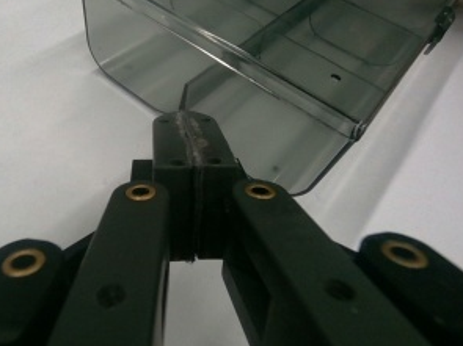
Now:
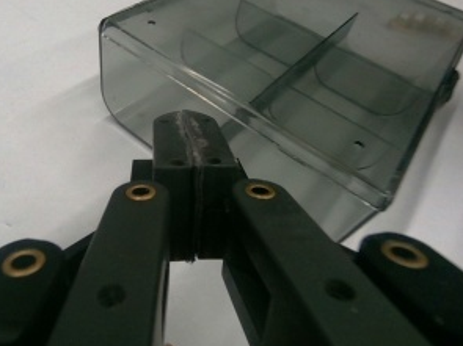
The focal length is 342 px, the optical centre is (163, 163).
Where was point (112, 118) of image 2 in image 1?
[99, 71]
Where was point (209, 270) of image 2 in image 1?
hidden
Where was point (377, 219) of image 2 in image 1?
[370, 169]
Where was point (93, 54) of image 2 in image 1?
[77, 11]
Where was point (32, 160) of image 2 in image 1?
[12, 115]
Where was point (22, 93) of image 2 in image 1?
[4, 51]
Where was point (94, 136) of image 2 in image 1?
[77, 91]
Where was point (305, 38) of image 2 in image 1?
out of view
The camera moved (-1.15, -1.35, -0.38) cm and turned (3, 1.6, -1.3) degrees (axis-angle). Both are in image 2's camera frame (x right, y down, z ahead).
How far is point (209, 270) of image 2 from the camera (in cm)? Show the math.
Same point in image 1: hidden, so can't triangulate
Depth ≈ 13.1 cm
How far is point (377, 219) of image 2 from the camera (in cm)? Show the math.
Same point in image 1: (370, 169)
Lens distortion: small
Without the rotation = (370, 169) rotated by (-3, -1.6, 1.3) degrees = (357, 191)
Parallax in y = 191 − 219 = -28 px
Pixels from centre = 191 − 163 = 28 px
Depth = (focal length × move down − pixels from centre × move ahead) / parallax = (342 × (-1.35) − 28 × (-0.38)) / (-28) = (-461.7 − (-10.64)) / (-28) = -451.06 / (-28) = 16.1 cm
